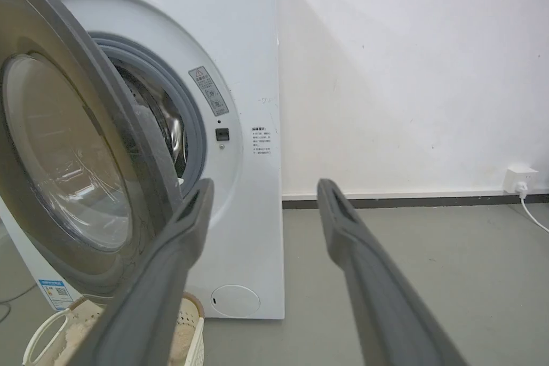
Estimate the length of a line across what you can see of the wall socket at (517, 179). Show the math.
True size: about 10.5 cm
Edges: (505, 176), (533, 184)
Size in the image = sqrt((533 - 505)^2 + (184 - 176)^2) = 29 px
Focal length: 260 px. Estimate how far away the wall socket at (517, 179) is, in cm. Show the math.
Distance from the camera = focal length * true size / size in the image = 260 * 10.5 / 29 = 94.1 cm
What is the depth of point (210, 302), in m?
0.607
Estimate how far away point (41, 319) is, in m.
0.686
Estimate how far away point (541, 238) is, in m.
0.824
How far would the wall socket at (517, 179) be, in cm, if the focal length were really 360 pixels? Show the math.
Distance from the camera = focal length * true size / size in the image = 360 * 10.5 / 29 = 130.3 cm
